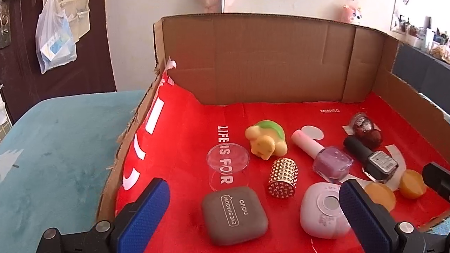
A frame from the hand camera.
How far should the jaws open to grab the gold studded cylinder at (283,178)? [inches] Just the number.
1.0
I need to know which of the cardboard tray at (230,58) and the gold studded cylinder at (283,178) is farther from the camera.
cardboard tray
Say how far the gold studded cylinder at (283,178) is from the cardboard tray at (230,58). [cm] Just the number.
18.3
